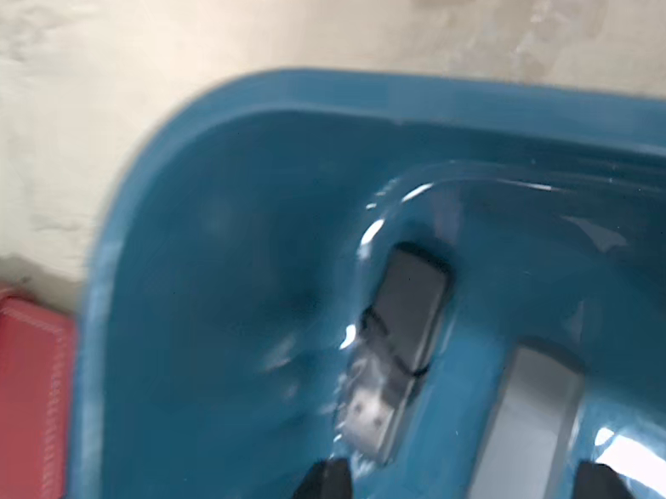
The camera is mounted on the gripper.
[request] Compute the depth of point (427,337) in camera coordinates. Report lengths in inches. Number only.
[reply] 5.6
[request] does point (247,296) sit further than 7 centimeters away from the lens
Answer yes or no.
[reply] Yes
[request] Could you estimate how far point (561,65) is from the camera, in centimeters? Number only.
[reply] 12.0
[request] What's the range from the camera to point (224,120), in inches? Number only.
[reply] 3.5
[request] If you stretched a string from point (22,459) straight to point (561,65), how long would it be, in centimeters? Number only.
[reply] 22.1
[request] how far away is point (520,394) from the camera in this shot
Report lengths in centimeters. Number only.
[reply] 13.1
